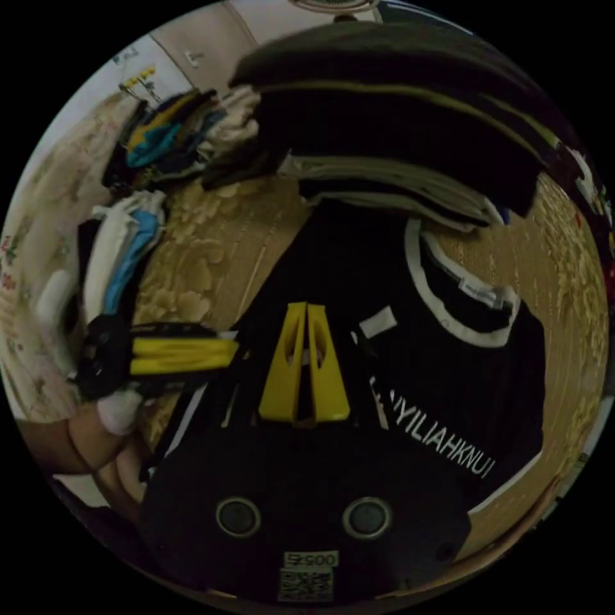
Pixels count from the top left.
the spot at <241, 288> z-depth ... 12.6 inches
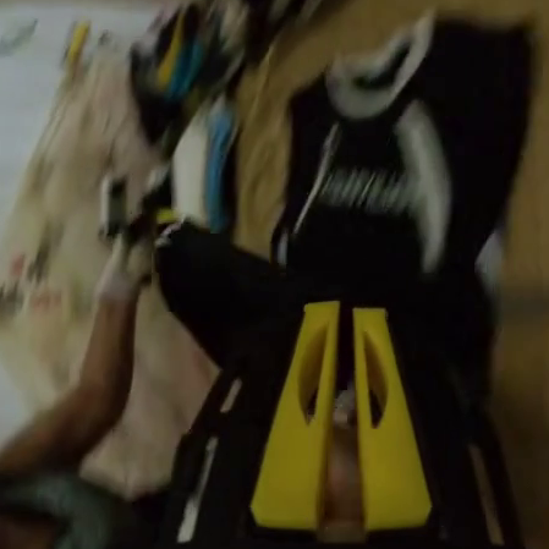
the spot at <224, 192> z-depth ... 43.3 inches
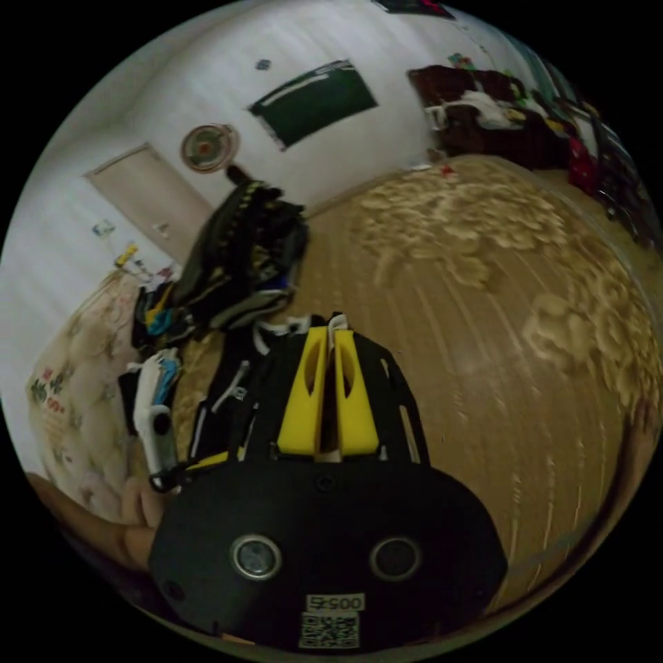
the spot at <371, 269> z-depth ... 21.7 inches
